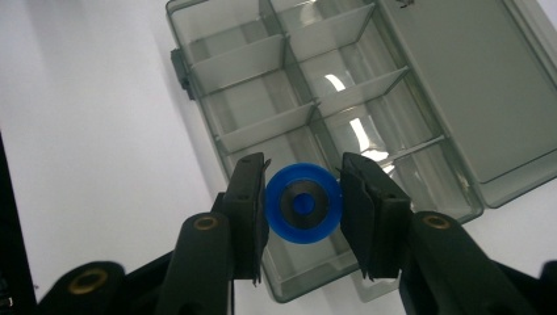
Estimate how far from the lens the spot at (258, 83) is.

0.217 m

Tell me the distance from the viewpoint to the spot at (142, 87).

0.215 m

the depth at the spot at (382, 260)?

0.071 m

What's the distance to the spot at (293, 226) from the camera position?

0.090 m

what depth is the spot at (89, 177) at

0.201 m

